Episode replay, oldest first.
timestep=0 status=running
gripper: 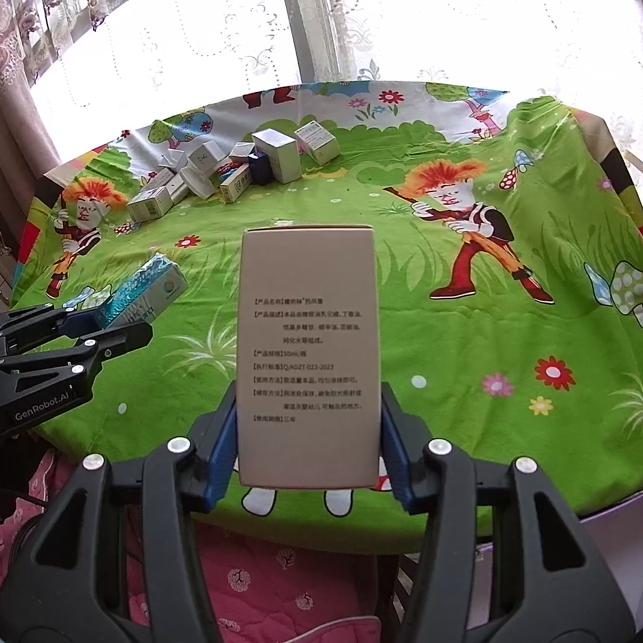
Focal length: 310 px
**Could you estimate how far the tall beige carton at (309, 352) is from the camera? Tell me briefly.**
10.0 centimetres or so.

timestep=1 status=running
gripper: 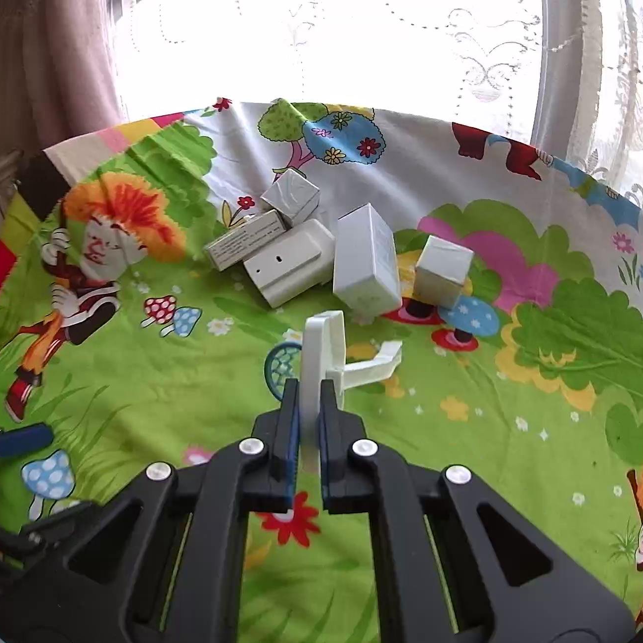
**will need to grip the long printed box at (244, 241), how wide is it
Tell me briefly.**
The long printed box at (244, 241): about 2.8 centimetres.

